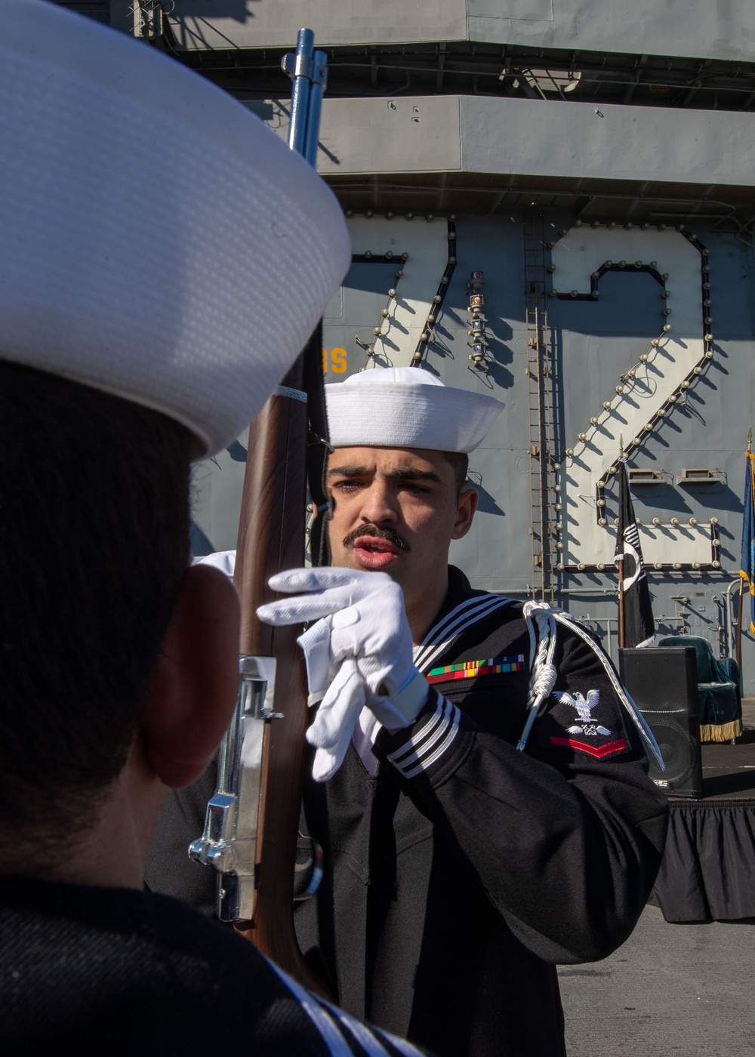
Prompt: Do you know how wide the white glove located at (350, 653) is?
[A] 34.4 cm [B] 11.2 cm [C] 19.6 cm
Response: [B] 11.2 cm

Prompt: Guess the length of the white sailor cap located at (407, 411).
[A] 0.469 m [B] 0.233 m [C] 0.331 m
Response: [B] 0.233 m

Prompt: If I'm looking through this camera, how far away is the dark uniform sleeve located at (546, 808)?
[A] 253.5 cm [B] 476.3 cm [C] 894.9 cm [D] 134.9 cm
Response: [D] 134.9 cm

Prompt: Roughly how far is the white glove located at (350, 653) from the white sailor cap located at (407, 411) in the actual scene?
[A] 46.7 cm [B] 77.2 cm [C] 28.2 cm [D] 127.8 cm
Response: [A] 46.7 cm

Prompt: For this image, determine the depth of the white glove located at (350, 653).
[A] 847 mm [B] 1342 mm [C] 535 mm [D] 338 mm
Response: [B] 1342 mm

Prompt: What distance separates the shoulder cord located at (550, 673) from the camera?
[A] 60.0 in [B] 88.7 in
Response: [A] 60.0 in

